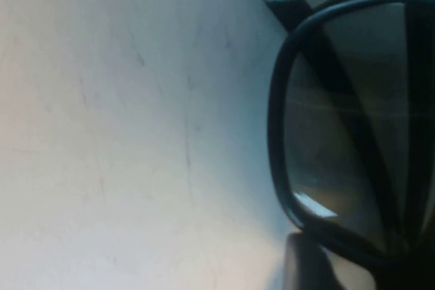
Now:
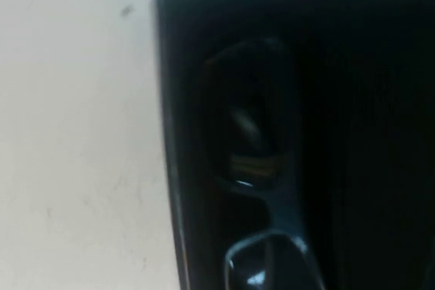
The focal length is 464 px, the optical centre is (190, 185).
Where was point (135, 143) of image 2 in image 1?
out of view
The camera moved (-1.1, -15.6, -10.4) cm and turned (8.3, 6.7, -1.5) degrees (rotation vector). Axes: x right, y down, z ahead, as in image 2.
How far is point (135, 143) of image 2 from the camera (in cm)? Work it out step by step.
In image 1: out of view, so can't triangulate
Estimated depth: about 20.4 cm
